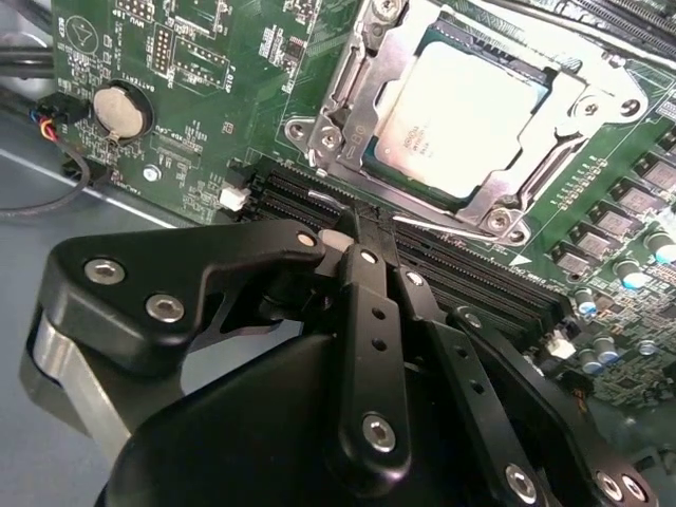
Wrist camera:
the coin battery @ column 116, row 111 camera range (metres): 0.159
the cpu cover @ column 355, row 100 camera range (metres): 0.139
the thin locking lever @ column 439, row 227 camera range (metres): 0.168
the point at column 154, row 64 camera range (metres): 0.152
